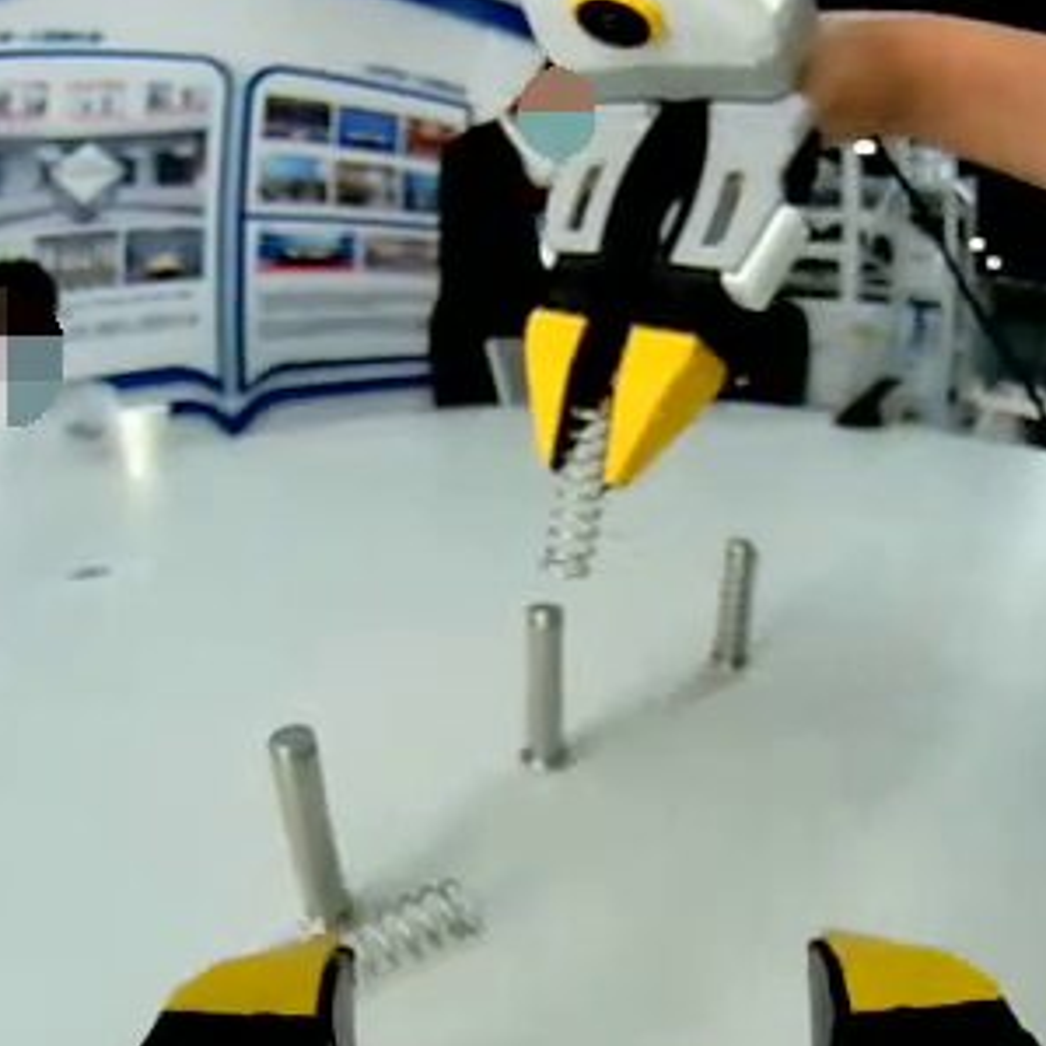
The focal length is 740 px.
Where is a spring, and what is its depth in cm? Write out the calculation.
Location: (575, 519)
Opposite edges: (565, 574), (595, 409)
Apparent size = √((595 - 565)² + (574 - 409)²) = 168 px
Physical size ≈ 5.1 cm
Distance from the camera = focal length · physical size / apparent size = 740 · 5.1 / 168 = 22.5 cm
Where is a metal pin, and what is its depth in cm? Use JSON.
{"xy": [295, 771], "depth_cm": 15.5}
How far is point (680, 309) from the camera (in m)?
0.19
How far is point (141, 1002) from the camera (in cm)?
14.1
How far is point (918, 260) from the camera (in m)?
2.80
